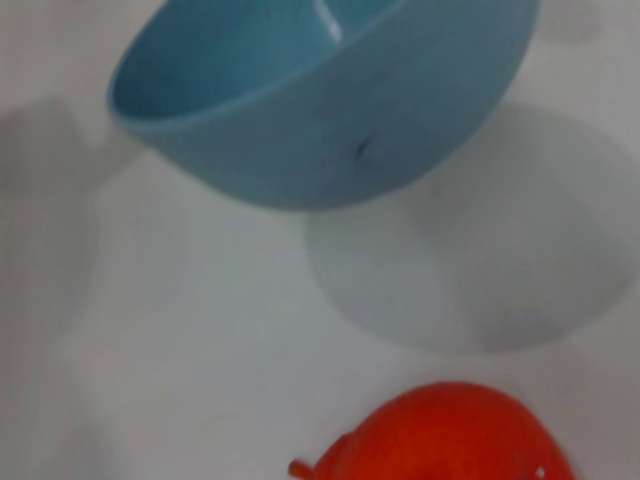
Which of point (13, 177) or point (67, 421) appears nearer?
point (67, 421)

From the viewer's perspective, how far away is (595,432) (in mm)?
205

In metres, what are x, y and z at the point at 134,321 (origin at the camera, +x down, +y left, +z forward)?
(0.036, 0.086, 0.273)

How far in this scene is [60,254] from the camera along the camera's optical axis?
30.7 cm

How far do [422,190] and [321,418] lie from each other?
0.374ft

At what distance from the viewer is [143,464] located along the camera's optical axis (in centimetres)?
23.4

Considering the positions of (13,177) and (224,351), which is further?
(13,177)

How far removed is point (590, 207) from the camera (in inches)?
10.11

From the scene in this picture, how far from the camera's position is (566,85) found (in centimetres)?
30.0

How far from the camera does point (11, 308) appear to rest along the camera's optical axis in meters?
0.294

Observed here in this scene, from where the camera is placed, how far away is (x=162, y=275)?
0.937 ft

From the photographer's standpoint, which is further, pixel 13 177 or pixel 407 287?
pixel 13 177

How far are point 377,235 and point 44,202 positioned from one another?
0.616 feet

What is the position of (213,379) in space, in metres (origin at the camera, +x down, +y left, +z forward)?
(0.056, 0.046, 0.248)

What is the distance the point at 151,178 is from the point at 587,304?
22.2 cm

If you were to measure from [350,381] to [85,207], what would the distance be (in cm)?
17.9

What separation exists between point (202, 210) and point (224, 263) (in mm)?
37

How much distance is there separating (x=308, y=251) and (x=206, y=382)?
2.84 inches

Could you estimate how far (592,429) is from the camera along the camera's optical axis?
206 millimetres

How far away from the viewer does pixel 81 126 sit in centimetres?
36.4

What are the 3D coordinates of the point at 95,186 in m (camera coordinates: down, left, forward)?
(-0.030, 0.126, 0.332)
